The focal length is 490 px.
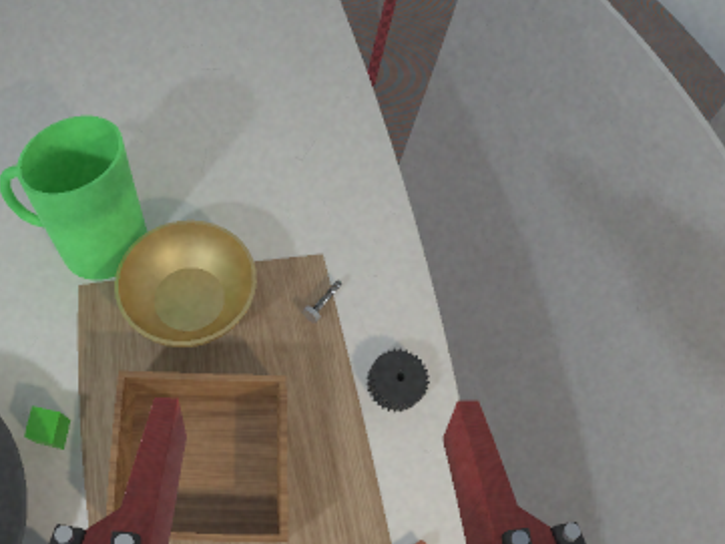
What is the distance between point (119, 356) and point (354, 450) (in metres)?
0.192

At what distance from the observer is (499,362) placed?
0.892 meters

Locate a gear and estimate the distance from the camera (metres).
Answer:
(396,380), 0.357 metres

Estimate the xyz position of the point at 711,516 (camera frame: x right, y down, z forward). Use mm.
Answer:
(400, 252, 399)

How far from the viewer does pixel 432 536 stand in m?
0.318

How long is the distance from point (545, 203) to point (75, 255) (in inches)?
26.03

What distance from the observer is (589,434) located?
0.631 meters

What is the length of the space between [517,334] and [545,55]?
1.540 ft

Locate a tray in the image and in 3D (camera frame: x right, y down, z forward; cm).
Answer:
[215,452], at (-10.1, 12.6, 31.3)

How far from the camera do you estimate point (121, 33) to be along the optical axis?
0.544 metres

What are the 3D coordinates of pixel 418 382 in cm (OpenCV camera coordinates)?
(4.3, 8.2, 36.0)

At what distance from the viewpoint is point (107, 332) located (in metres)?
0.342

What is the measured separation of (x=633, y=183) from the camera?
549 millimetres

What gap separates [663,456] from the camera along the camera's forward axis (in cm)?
48.8

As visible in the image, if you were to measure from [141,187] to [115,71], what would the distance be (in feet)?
0.667

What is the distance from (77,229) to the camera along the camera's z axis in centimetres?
30.3

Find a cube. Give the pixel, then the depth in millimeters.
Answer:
(47,428), 273 millimeters

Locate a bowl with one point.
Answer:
(185, 284)
